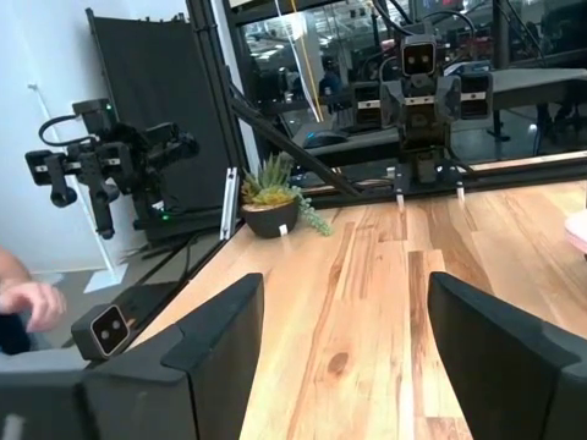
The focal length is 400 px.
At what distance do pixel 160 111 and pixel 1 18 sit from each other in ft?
3.505

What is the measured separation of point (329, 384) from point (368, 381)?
0.034m

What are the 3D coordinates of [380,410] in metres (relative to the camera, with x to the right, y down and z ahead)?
(0.068, 0.148, 0.306)

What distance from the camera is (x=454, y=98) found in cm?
54.4

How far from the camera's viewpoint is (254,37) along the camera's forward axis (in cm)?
355.0

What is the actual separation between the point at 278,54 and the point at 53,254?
8.274 feet

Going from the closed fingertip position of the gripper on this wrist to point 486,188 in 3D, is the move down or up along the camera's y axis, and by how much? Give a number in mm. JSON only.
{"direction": "up", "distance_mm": 75}

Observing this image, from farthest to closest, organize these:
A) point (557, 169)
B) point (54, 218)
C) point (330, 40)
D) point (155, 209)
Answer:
point (330, 40) → point (54, 218) → point (155, 209) → point (557, 169)

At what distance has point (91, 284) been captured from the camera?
116.70 inches

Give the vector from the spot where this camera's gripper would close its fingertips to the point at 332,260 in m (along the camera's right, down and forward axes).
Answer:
(0.039, 0.039, 0.456)

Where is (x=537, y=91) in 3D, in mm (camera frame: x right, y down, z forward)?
(592, -313, 931)

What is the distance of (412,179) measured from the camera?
2.484 ft

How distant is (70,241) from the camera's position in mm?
3153

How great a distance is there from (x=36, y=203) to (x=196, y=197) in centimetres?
268.4

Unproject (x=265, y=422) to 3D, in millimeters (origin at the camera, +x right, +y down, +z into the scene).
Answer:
(-22, 164, 323)

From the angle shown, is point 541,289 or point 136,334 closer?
point 541,289

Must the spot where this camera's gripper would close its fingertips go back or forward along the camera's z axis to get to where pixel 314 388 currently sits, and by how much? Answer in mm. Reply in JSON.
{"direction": "forward", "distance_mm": 235}

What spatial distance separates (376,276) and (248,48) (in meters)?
3.527

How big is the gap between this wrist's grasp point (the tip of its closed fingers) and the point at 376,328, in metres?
0.315

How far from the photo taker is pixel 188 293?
0.562 m

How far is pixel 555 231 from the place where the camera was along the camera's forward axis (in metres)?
0.507

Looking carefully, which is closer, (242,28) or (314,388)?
(314,388)

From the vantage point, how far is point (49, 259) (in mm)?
3252

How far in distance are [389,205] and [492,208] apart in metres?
0.177

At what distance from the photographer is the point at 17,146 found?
2885 mm

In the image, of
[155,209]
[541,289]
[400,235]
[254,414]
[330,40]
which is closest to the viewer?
[254,414]

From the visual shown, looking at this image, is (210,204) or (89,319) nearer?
(89,319)
